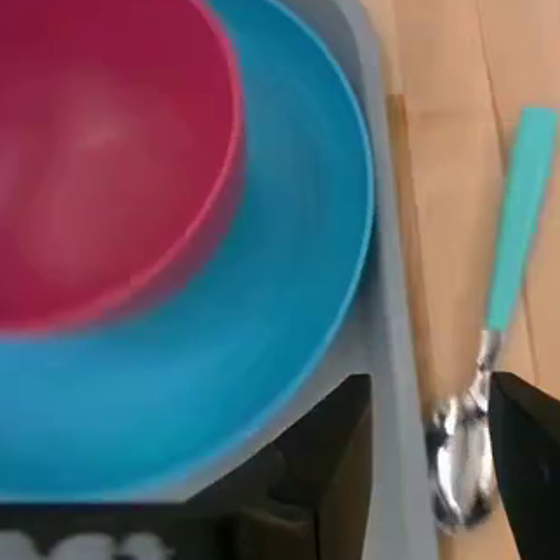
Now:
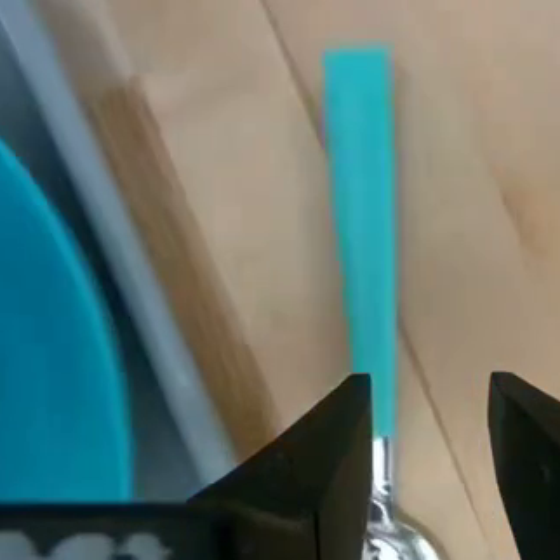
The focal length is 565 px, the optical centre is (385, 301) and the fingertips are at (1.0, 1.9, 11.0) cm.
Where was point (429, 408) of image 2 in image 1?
[527, 331]
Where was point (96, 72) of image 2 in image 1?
[387, 83]
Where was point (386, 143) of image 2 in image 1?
[546, 163]
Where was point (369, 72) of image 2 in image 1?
[546, 122]
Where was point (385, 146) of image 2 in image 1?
[544, 165]
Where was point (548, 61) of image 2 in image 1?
out of view
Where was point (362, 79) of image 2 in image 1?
[541, 124]
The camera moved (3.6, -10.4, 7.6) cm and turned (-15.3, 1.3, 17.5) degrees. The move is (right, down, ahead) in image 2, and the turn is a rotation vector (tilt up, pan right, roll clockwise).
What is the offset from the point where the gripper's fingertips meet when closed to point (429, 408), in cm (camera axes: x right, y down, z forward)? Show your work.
In image 1: (527, 331)
Lens distortion: small
Without the rotation = (527, 331) rotated by (15.3, -1.3, -17.5) degrees = (497, 137)
Parallax in y = 137 - 408 = -271 px
Pixels from centre = 137 - 301 = -164 px
Depth = (focal length * move down - pixels from centre * move ahead) / parallax = (565 * (-10.4) - (-164) * 7.6) / (-271) = (-5876 - (-1246.4)) / (-271) = -4629.6 / (-271) = 17.1 cm
Right of the camera = (x - centre x) * depth / focal length = (429 - 385) * 17.1 / 565 = 1.3 cm
Down from the camera = (y - centre y) * depth / focal length = (408 - 301) * 17.1 / 565 = 3.2 cm
From the fingertips = (right, down, depth) - fingertips = (1.3, 3.2, 17.1) - (1.0, 1.9, 11.0) = (0.3, 1.3, 6.1) cm
Between the fingers? no
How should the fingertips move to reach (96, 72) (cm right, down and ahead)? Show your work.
In image 1: (387, 83)
Lens distortion: small
Without the rotation = (387, 83) rotated by (15.3, -1.3, -17.5) degrees = (272, -100)
Parallax in x = 272 - 96 = 176 px
Pixels from centre = 272 - 385 = -113 px
Depth = (focal length * move right - pixels from centre * move ahead) / parallax = (565 * 3.6 - (-113) * 7.6) / 176 = (2034 - (-858.8)) / 176 = 2892.8 / 176 = 16.4 cm
Right of the camera = (x - centre x) * depth / focal length = (96 - 385) * 16.4 / 565 = -8.4 cm
Down from the camera = (y - centre y) * depth / focal length = (72 - 301) * 16.4 / 565 = -6.6 cm
From the fingertips = (right, down, depth) - fingertips = (-8.4, -6.6, 16.4) - (1.0, 1.9, 11.0) = (-9.4, -8.5, 5.4) cm
Between the fingers? no
